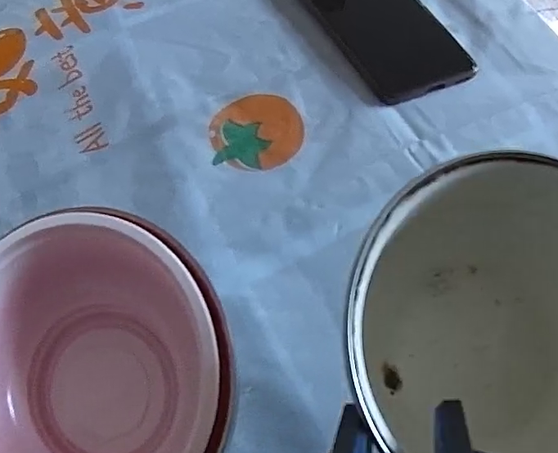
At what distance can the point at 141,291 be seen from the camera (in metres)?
0.197

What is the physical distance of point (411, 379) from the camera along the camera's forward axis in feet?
0.501

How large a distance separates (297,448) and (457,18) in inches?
12.06

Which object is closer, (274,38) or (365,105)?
(365,105)

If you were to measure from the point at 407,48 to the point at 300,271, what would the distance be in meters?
0.166

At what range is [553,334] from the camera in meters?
0.150

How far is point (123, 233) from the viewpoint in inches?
7.03

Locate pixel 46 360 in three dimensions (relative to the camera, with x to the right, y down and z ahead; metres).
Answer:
(-0.109, 0.055, 0.205)

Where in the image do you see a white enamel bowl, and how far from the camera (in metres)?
[515, 320], 0.155 metres

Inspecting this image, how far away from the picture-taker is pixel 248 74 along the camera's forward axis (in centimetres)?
30.1

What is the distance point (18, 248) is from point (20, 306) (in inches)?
1.07

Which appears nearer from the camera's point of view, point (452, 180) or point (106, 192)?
point (452, 180)

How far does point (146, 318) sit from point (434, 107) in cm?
20.4

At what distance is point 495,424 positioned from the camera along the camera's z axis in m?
0.146

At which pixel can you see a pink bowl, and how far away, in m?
(78, 378), 0.206 m

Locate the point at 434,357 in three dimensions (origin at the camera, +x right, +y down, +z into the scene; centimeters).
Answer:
(5.1, 4.4, 15.6)

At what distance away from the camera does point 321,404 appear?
0.213m

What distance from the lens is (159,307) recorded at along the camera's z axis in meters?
0.191

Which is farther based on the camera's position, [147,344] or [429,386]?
[147,344]
